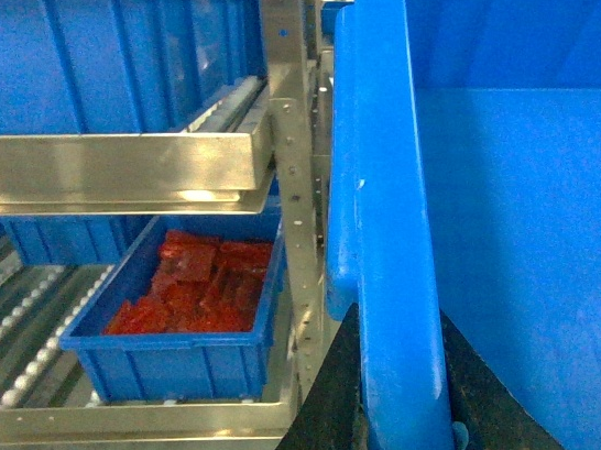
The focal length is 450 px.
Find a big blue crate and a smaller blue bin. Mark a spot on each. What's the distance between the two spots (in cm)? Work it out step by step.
Big blue crate: pixel (156, 365), depth ≈ 79.5 cm
Smaller blue bin: pixel (68, 241), depth ≈ 119.1 cm
Difference across the image ≈ 46.0 cm
Depth difference = 119.1 − 79.5 = 39.6 cm
Straight-line distance = √(difference across the image² + depth difference²) = √(46.0² + 39.6²) = 60.7 cm
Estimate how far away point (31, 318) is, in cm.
106.7
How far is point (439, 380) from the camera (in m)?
0.075
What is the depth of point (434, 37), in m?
0.299
